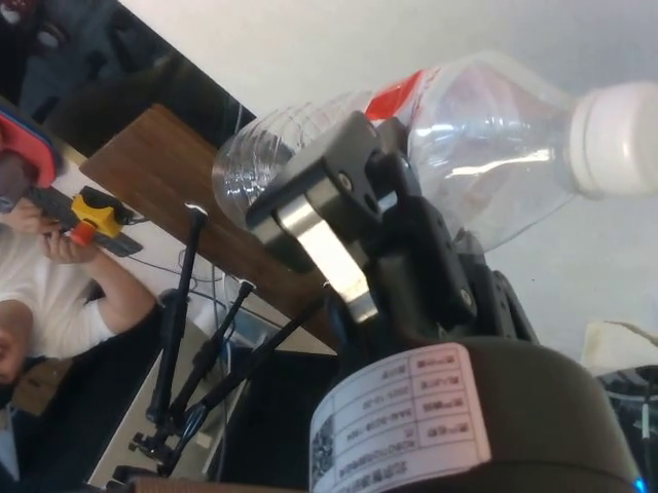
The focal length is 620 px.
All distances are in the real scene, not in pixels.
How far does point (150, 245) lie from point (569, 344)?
97.3cm

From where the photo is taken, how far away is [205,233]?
112.5 centimetres

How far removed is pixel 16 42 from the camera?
4.946 ft

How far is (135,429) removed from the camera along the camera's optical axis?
48.27 inches

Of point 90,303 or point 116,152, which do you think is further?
point 90,303

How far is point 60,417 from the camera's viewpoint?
10.436ft

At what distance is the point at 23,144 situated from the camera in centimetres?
113.6

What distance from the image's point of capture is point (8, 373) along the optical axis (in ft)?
5.314

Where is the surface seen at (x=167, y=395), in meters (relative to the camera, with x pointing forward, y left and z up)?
(1.005, 0.262, -0.220)

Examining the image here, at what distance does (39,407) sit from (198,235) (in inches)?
103.11

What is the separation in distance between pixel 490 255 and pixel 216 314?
973 mm

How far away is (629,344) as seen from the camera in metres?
0.714

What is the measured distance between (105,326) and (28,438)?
177.3 centimetres

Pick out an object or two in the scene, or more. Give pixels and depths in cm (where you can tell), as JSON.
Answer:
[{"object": "white sleeve", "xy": [46, 298], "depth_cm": 179.6}, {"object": "red label", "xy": [396, 97]}]

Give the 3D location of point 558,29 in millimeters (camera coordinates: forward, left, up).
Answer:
(413, -149, 150)

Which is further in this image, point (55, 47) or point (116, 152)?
point (55, 47)

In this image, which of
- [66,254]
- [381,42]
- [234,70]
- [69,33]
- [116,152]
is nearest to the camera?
[381,42]

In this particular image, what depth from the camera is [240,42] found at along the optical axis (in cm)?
56.3
